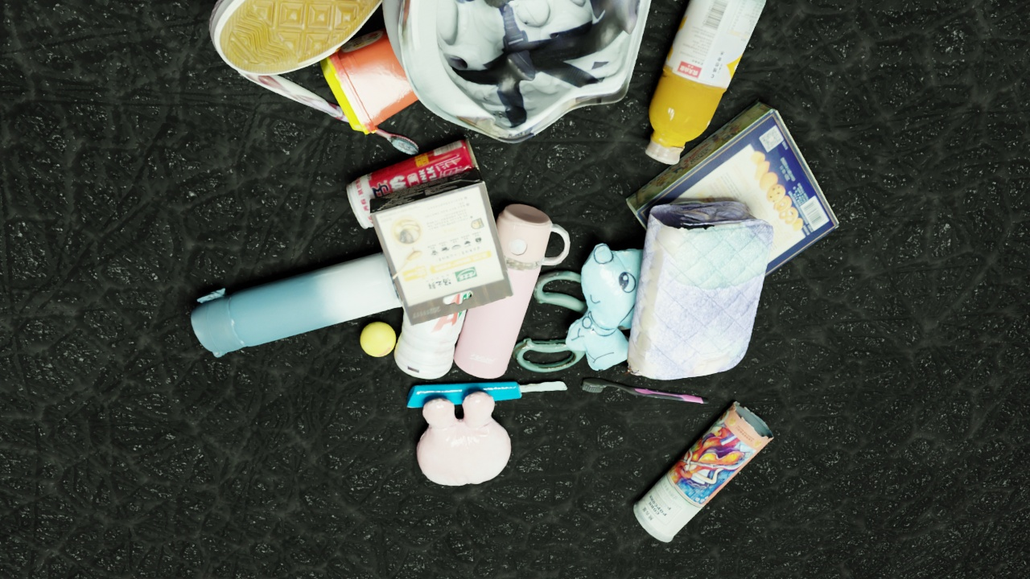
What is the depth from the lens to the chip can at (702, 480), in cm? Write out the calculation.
Edge pixels: (757, 416), (646, 531)
Actual span parallel to the image plane ≈ 22.3 cm
Span in the image = √((757 − 646)² + (531 − 416)²) = 160 px
Focal length ≈ 740 px
Distance = focal length × actual span / span in the image = 740 × 22.3 / 160 = 103.1 cm
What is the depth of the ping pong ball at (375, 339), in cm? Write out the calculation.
Edge pixels: (359, 339), (396, 339)
Actual span parallel to the image plane ≈ 4.3 cm
Span in the image = 396 − 359 = 37 px
Distance = focal length × actual span / span in the image = 740 × 4.3 / 37 = 86.0 cm
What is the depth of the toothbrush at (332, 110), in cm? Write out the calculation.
Edge pixels: (245, 73), (416, 153)
Actual span parallel to the image plane ≈ 18.5 cm
Span in the image = √((416 − 245)² + (153 − 73)²) = 189 px
Distance = focal length × actual span / span in the image = 740 × 18.5 / 189 = 72.4 cm
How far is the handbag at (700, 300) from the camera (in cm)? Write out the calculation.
Edge pixels: (700, 200), (700, 377)
Actual span parallel to the image plane ≈ 19.3 cm
Span in the image = 377 − 200 = 177 px
Distance = focal length × actual span / span in the image = 740 × 19.3 / 177 = 80.7 cm
